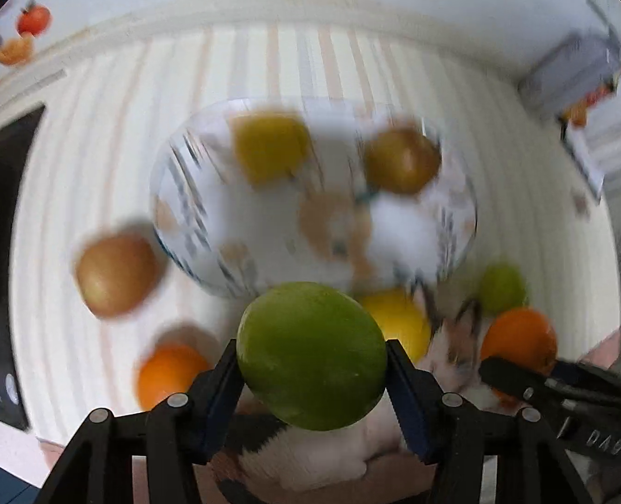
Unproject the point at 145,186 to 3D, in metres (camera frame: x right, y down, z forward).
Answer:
(-0.146, -0.060, 0.218)

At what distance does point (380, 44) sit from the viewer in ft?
0.982

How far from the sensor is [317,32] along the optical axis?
0.940 ft

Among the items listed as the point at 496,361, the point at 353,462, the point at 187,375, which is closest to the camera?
the point at 496,361

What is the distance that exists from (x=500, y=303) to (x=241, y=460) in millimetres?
268

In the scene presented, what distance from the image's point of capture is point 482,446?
47 millimetres

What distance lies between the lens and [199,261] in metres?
0.188

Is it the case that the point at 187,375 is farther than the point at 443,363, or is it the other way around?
the point at 443,363

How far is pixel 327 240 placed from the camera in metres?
0.223

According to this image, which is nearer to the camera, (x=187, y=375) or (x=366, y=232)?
(x=187, y=375)

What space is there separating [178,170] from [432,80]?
32.4 centimetres

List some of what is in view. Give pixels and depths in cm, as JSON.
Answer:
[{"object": "patterned bowl", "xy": [190, 233], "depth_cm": 20.0}, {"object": "green apple", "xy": [311, 354], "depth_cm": 8.7}, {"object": "brown apple", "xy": [116, 275], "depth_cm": 15.3}, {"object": "yellow fruit", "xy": [272, 145], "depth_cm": 19.0}, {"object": "lemon", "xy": [397, 321], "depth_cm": 17.1}, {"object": "brownish apple", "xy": [401, 159], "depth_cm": 19.7}]

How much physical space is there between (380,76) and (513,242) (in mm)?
248

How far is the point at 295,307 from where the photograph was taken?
3.77 inches

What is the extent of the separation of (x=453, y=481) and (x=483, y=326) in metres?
0.250

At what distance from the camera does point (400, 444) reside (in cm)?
20.7

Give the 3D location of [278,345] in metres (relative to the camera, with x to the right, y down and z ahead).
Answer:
(-0.011, 0.030, 0.088)

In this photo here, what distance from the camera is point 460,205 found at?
0.778 feet
